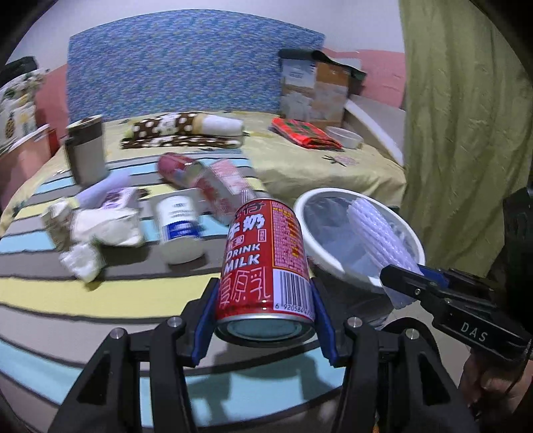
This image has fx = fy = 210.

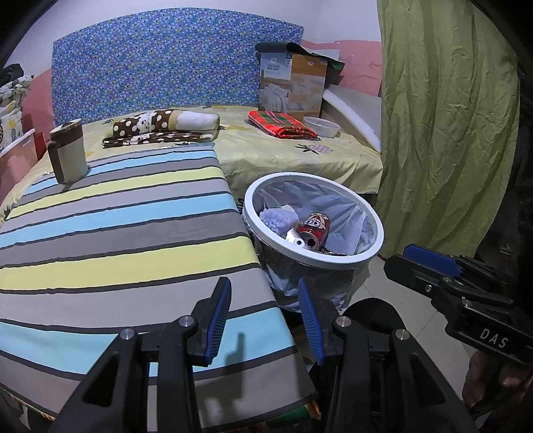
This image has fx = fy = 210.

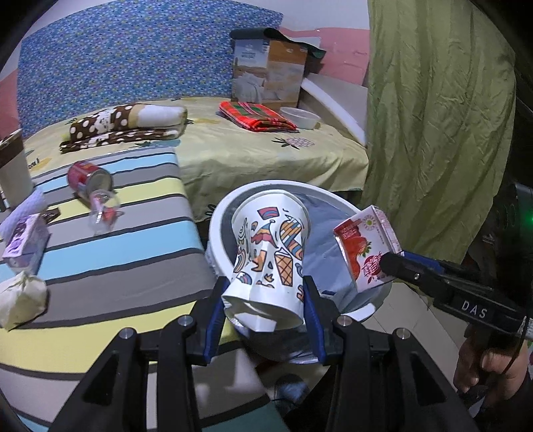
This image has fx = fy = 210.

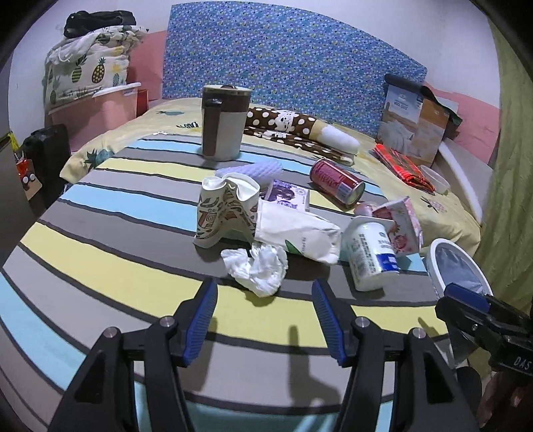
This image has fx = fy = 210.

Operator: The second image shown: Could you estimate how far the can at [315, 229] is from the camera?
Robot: 36.8cm.
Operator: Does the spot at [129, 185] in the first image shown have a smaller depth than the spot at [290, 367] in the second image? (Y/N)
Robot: N.
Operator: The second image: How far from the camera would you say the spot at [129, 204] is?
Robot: 27.9cm.
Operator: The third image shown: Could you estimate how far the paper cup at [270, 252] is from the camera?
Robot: 10.3cm.
